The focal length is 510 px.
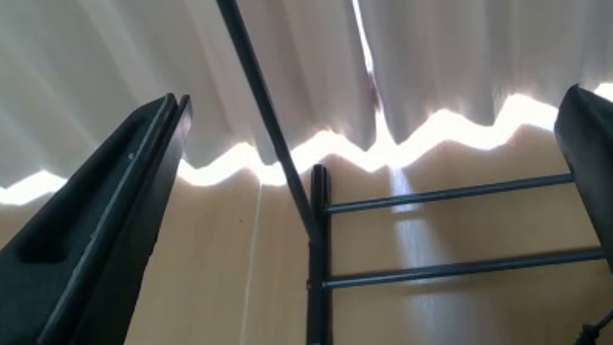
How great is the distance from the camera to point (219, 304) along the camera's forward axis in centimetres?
100.3

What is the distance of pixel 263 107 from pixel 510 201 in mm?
523

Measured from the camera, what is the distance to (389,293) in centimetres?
91.5

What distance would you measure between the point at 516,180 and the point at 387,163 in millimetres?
262

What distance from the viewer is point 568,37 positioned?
88.7 centimetres

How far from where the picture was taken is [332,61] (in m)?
0.966

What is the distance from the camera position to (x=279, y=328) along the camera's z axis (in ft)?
3.068

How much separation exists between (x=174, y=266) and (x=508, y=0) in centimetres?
82.2

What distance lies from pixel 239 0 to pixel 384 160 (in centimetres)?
45.3

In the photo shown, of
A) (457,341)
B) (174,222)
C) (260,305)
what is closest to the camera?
(457,341)

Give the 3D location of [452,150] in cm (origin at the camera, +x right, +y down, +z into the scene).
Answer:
(30.7, -4.8, 106.9)

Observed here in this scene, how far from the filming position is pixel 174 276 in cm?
107.4

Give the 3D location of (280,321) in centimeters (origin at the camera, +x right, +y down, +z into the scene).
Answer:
(-4.5, 26.1, 94.4)

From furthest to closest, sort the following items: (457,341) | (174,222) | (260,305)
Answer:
(174,222) → (260,305) → (457,341)

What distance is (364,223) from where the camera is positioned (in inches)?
40.13

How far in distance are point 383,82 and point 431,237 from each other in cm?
30.8

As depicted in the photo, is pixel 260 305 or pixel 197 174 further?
pixel 197 174

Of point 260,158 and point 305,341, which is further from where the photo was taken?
point 260,158

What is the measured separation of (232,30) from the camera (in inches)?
24.55

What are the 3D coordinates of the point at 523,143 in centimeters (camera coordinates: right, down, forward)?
(44.5, -6.2, 102.9)

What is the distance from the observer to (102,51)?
3.326ft

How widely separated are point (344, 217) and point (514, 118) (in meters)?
0.413

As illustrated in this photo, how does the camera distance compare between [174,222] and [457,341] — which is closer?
[457,341]
